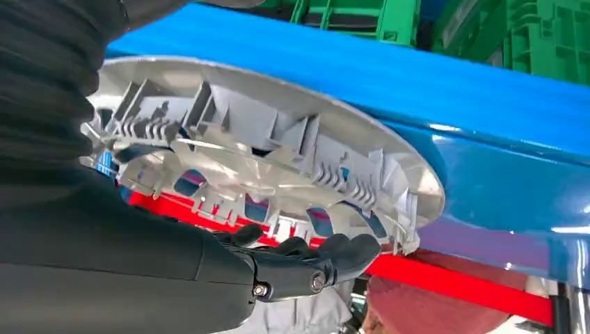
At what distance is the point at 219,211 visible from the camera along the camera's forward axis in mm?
471

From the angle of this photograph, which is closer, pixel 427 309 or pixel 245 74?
pixel 245 74

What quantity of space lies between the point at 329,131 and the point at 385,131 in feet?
0.126

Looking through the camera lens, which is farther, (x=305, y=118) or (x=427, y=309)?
(x=427, y=309)

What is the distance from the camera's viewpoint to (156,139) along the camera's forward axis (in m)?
0.184

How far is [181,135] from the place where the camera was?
0.198 m

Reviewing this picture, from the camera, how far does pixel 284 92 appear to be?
0.614ft

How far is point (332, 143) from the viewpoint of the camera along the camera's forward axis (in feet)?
0.685

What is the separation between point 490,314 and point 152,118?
74.9 cm

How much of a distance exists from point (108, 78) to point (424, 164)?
23.8 cm

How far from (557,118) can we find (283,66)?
0.571 ft

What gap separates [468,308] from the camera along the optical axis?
642 millimetres

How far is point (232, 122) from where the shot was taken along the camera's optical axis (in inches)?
7.88

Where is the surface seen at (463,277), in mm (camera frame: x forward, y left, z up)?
(570, -320, -208)

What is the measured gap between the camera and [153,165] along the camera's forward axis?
394 millimetres

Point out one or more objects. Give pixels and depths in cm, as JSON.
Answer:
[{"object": "hubcap", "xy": [277, 152], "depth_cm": 19.6}]

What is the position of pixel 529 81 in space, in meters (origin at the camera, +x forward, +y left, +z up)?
(0.191, -0.150, 0.056)

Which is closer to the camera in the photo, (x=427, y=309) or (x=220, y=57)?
(x=220, y=57)
